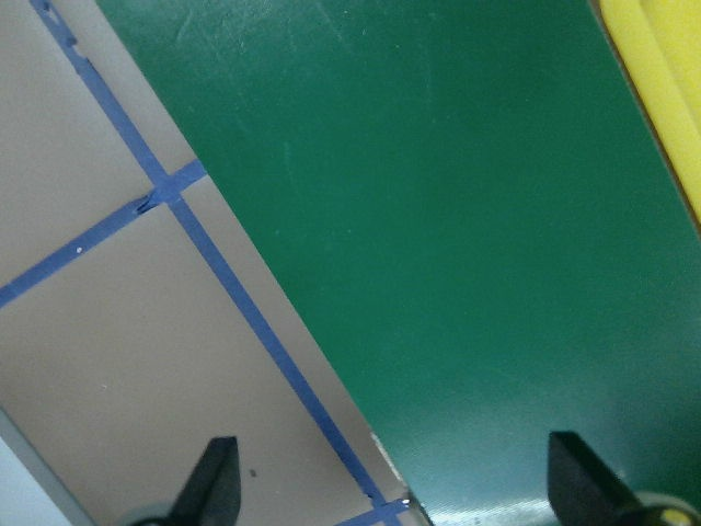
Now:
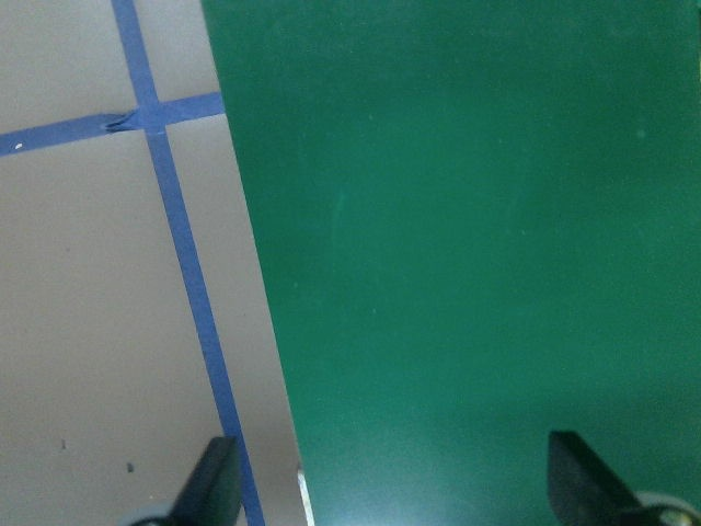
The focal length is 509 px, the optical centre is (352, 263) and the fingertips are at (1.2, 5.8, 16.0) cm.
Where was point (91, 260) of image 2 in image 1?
[165, 319]
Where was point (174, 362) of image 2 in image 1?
[257, 378]
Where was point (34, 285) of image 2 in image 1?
[130, 354]
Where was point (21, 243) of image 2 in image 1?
[109, 325]
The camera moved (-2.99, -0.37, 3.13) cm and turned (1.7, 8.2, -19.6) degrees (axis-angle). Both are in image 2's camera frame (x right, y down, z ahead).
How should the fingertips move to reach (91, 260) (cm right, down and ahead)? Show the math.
Match in image 1: (165, 319)
Lens distortion: small
With the camera's turn undone = (165, 319) rotated by (-1.7, -8.2, 19.6) degrees = (67, 255)
Parallax in x = 67 - 91 = -24 px
Pixels from centre = 67 - 352 = -285 px
Depth = (focal length * move right - pixels from centre * move ahead) / parallax = (509 * (-2.99) - (-285) * 3.13) / (-24) = (-1521.91 - (-892.05)) / (-24) = -629.86 / (-24) = 26.2 cm
Right of the camera = (x - centre x) * depth / focal length = (91 - 352) * 26.2 / 509 = -13.4 cm
Down from the camera = (y - centre y) * depth / focal length = (260 - 263) * 26.2 / 509 = -0.2 cm
Offset = (right, down, depth) - fingertips = (-13.4, -0.2, 26.2) - (1.2, 5.8, 16.0) = (-14.6, -6.0, 10.2) cm
Between the fingers? no
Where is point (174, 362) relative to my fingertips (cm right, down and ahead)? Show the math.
Match in image 1: (257, 378)
Lens distortion: small
With the camera's turn undone = (257, 378) rotated by (-1.7, -8.2, 19.6) degrees = (141, 346)
Parallax in x = 141 - 174 = -33 px
Pixels from centre = 141 - 352 = -211 px
Depth = (focal length * move right - pixels from centre * move ahead) / parallax = (509 * (-2.99) - (-211) * 3.13) / (-33) = (-1521.91 - (-660.43)) / (-33) = -861.48 / (-33) = 26.1 cm
Right of the camera = (x - centre x) * depth / focal length = (174 - 352) * 26.1 / 509 = -9.1 cm
Down from the camera = (y - centre y) * depth / focal length = (362 - 263) * 26.1 / 509 = 5.1 cm
Offset = (right, down, depth) - fingertips = (-9.1, 5.1, 26.1) - (1.2, 5.8, 16.0) = (-10.3, -0.7, 10.1) cm
Between the fingers? no
